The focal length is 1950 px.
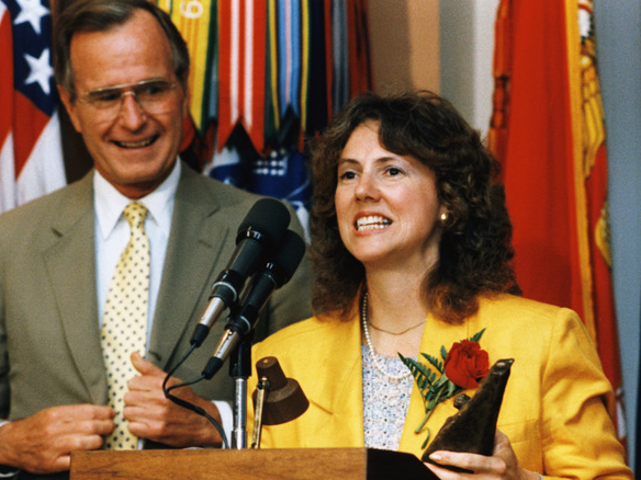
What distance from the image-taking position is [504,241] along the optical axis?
194 inches

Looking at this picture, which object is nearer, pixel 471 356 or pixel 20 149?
pixel 471 356

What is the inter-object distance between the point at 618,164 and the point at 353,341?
2049 millimetres

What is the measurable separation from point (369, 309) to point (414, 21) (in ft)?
8.67

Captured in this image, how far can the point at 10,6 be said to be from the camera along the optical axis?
652cm

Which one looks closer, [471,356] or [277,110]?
[471,356]

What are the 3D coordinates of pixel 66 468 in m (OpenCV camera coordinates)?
(-0.67, 0.60, 5.13)

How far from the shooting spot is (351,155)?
15.8ft

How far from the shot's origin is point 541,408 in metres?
4.24

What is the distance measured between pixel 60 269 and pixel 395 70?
2.14 metres

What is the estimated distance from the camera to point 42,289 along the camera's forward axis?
18.5ft

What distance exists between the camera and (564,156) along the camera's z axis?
19.3ft

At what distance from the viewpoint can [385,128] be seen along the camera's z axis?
15.7 feet

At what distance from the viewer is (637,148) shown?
6569mm

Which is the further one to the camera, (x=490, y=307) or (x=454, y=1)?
(x=454, y=1)

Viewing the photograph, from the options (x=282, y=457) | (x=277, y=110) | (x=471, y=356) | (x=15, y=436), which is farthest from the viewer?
(x=277, y=110)

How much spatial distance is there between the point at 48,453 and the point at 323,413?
85 centimetres

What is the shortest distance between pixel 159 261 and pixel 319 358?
3.55 ft

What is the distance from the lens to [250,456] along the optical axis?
2.95 metres

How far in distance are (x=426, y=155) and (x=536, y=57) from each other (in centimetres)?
131

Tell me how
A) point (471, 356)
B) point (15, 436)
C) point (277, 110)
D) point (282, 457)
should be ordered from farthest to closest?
point (277, 110)
point (15, 436)
point (471, 356)
point (282, 457)

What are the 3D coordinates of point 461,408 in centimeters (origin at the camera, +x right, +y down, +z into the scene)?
(24, 29, 333)

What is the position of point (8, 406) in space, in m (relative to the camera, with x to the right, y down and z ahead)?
(-0.93, 0.49, 5.81)
